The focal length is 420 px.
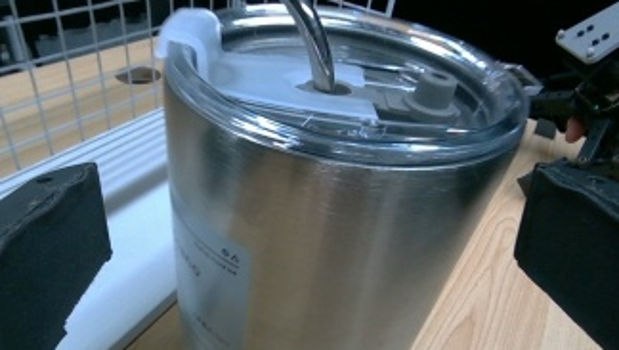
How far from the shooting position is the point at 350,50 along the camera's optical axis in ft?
0.445

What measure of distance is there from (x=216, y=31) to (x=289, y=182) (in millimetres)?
61

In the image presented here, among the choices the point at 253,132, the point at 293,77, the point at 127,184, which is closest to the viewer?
the point at 253,132

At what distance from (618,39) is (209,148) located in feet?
1.171

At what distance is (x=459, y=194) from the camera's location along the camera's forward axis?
8.7 centimetres

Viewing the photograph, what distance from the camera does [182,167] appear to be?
0.095m

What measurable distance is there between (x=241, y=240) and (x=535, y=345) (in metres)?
0.232

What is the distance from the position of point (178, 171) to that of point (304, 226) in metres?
0.034

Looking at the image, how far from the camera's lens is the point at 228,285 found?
102 millimetres

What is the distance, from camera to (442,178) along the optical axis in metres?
0.081

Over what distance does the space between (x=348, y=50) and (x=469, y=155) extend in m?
0.067

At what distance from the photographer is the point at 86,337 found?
19.4 cm

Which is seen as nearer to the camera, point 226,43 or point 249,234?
point 249,234

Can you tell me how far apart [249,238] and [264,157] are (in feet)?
0.072

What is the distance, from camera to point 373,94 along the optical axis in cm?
11.4

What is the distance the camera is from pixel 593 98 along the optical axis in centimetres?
36.4

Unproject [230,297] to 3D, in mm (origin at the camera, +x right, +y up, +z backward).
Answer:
(-20, -31, -104)

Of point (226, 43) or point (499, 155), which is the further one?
point (226, 43)

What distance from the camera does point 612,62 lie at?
334 mm

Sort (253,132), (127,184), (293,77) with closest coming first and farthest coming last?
(253,132) < (293,77) < (127,184)

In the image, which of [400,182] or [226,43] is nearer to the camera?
[400,182]

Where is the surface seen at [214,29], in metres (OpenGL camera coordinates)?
(-0.027, 0.041, -0.116)

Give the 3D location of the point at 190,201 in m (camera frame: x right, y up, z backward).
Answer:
(-0.028, -0.006, -0.097)
